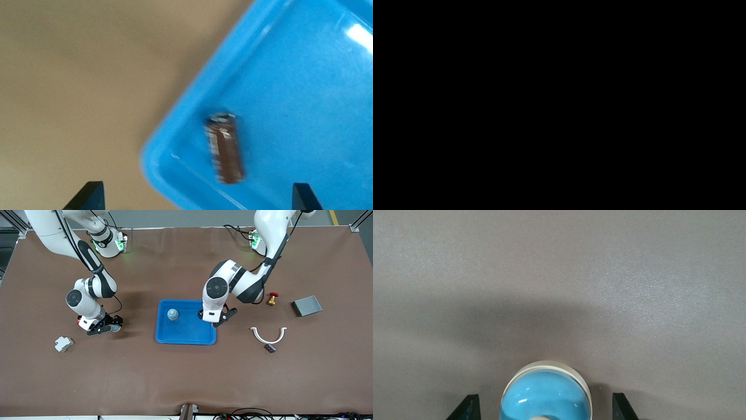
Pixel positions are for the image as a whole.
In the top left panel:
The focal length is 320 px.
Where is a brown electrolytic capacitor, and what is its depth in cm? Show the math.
Pixel: (224, 146)
Opposite edges: (218, 113), (229, 183)
Apparent span = √((229 - 218)² + (183 - 113)²) = 71 px
True span ≈ 6.4 cm
Distance = focal length · true span / apparent span = 320 · 6.4 / 71 = 28.8 cm
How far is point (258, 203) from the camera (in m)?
0.33
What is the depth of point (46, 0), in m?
0.31
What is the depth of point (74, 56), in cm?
32.3
